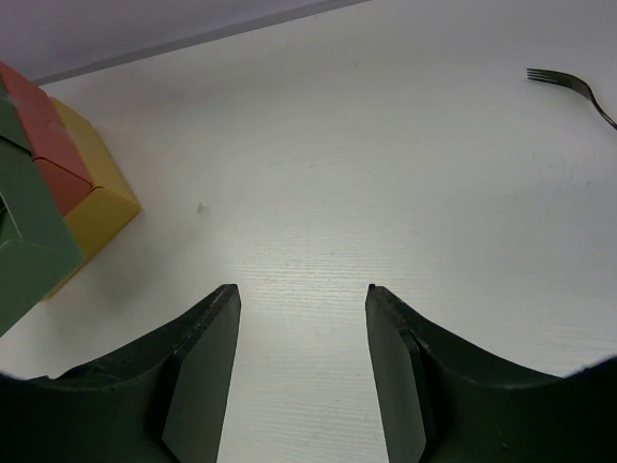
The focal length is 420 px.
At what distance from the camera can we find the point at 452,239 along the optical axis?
0.376m

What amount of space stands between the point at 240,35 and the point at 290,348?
0.423m

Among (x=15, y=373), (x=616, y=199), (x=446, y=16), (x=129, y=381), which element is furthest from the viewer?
(x=15, y=373)

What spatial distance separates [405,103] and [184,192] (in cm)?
27.6

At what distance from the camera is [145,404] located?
0.064 metres

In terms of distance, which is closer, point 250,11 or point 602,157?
point 602,157

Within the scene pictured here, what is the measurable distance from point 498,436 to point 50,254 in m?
0.355

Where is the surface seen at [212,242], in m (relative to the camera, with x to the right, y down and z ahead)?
(-0.108, 0.013, 0.473)

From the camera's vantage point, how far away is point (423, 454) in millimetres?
76

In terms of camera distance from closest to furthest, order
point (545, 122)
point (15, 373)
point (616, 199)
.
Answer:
point (616, 199) < point (545, 122) < point (15, 373)

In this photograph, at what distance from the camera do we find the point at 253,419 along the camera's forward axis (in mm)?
389

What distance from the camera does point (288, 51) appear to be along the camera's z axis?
52.9 cm

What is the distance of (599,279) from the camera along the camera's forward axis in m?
0.325

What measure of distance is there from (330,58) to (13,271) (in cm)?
39.1

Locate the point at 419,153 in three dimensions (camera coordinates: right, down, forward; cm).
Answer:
(10.9, -7.6, 41.6)

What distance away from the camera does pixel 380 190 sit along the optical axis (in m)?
0.418

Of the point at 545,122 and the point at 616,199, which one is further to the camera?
the point at 545,122

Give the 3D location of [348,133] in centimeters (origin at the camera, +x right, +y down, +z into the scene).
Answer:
(4.3, -10.5, 45.4)

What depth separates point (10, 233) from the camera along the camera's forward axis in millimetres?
375

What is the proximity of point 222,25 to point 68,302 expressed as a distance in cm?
43.4

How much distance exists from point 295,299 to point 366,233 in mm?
95

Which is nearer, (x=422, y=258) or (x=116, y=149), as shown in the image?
(x=422, y=258)

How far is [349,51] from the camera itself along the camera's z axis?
0.493m
